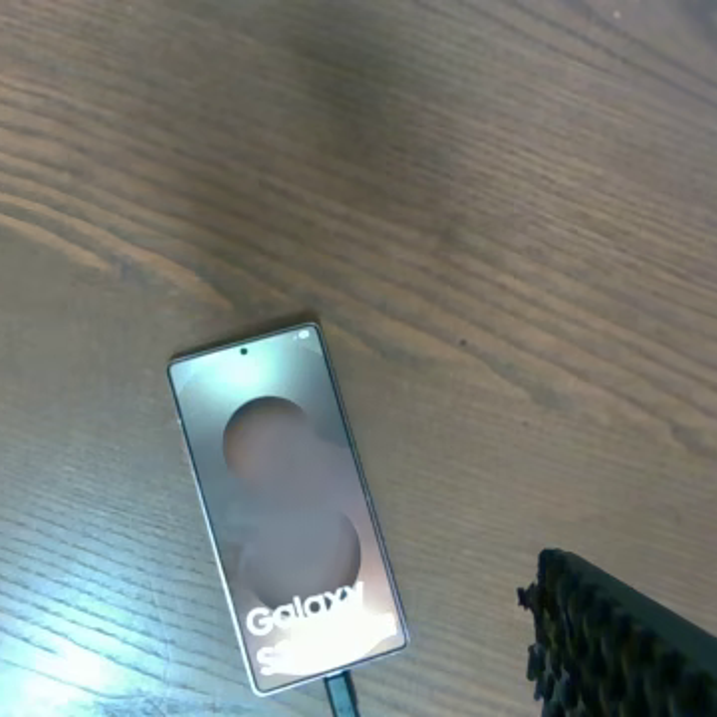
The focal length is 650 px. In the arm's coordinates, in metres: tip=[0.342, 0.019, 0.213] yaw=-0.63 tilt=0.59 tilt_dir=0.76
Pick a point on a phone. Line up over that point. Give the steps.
Phone: at (287, 506)
Going straight down, the gripper lands at: (207, 485)
Error right in the image ≈ 0.038 m
Error up in the image ≈ -0.010 m
Image right, in the arm's axes = (cos(yaw), sin(yaw)) = (cos(-0.63), sin(-0.63)) = (0.808, -0.589)
Image up, in the arm's axes = (-sin(yaw), cos(yaw)) = (0.589, 0.808)
Move = error right × image right + error up × image up = 0.038 × (0.808, -0.589) + (-0.010) × (0.589, 0.808) = (0.025, -0.030) m
Goal = tip + move = (0.342, 0.019) + (0.025, -0.030) = (0.367, -0.011) m
Distance to move = √(0.025² + (-0.030)²) = 0.039 m
Lined up already (within 0.02 m)? 0.039 ≥ 0.02, so no
